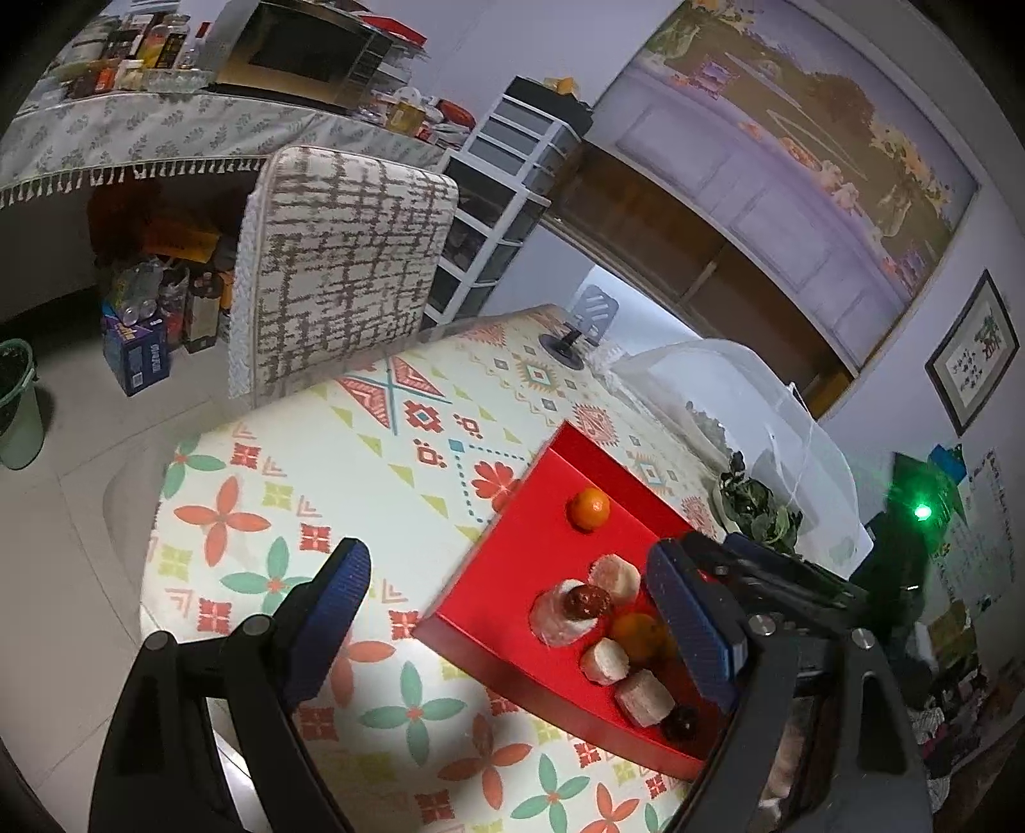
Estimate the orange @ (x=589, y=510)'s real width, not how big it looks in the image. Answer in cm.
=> 3.5 centimetres.
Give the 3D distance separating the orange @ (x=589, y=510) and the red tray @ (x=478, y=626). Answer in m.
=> 0.133 metres.
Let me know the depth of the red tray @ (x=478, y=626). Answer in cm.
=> 20.4 centimetres.
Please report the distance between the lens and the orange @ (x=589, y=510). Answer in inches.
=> 11.7 inches.
